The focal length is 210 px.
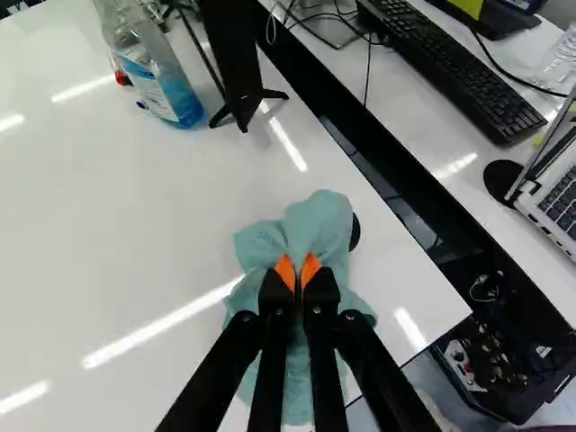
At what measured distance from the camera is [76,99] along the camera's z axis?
0.405 m

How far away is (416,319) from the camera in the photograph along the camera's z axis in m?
0.261

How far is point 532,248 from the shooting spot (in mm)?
286

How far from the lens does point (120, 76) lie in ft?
1.351

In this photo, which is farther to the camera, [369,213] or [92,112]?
[92,112]

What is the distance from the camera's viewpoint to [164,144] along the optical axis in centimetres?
36.4

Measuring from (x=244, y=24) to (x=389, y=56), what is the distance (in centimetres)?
33.9

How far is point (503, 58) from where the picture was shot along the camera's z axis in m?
0.429

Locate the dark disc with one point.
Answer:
(355, 233)

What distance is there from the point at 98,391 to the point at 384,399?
12.44 inches

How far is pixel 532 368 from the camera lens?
0.698 meters

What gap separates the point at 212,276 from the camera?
0.923 feet

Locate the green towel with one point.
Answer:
(319, 221)

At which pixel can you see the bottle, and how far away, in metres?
[167,85], 0.304 metres

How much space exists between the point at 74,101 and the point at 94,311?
1.364 ft

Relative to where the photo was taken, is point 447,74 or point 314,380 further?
point 447,74

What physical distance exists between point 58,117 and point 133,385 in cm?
48.8

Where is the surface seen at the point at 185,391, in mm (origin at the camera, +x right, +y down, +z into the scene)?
(-45, 69, 87)

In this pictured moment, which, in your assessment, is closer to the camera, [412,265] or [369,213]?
[412,265]

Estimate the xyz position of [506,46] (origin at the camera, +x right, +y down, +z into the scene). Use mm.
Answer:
(459, -390, 446)

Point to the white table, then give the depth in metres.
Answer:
(108, 225), 0.308 metres
